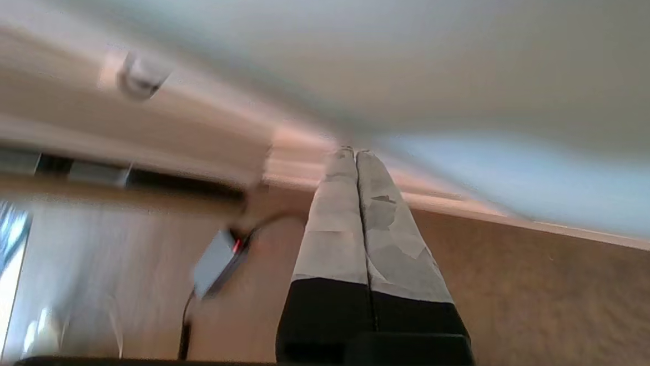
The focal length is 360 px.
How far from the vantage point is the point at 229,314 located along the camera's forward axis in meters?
1.11

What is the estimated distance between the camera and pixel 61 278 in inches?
72.67

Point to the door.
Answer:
(463,63)

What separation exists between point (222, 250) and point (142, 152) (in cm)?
44.9

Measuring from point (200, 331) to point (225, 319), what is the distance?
5.23 inches

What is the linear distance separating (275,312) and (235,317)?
168 millimetres

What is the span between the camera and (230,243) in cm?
108.7

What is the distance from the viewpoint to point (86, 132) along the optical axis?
0.66 metres

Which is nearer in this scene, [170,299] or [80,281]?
[170,299]

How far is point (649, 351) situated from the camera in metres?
0.58

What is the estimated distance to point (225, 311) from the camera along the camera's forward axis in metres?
1.12

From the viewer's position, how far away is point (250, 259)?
3.591ft

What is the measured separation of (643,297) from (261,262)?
86.2cm

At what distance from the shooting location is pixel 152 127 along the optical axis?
747 mm

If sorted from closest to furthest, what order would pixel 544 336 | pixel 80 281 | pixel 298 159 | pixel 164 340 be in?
1. pixel 544 336
2. pixel 298 159
3. pixel 164 340
4. pixel 80 281

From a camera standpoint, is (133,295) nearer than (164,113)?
No

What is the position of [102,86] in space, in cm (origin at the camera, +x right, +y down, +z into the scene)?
(-41.4, -18.0, 65.3)

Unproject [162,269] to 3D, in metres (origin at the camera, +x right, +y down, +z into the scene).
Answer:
(-0.616, 0.325, 1.343)
